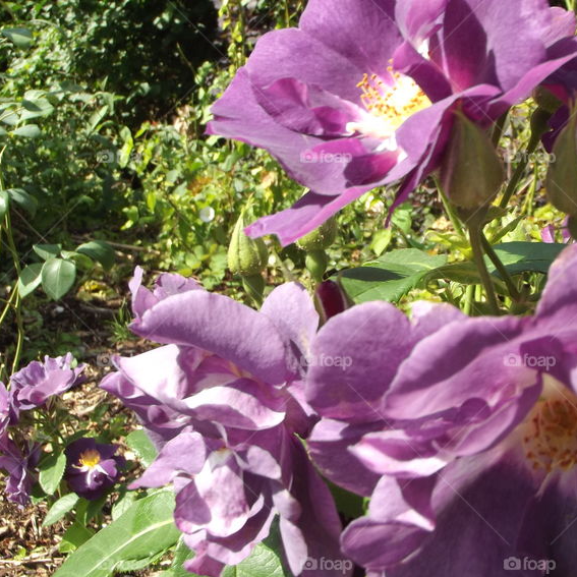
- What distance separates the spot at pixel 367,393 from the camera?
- About 0.181 metres.
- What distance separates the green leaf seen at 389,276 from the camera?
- About 0.288 metres.
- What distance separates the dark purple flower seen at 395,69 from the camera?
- About 0.235 metres.
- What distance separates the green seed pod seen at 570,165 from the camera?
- About 0.194 metres.
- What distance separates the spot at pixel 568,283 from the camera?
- About 0.165 metres.
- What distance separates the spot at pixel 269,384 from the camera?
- About 0.212 metres.
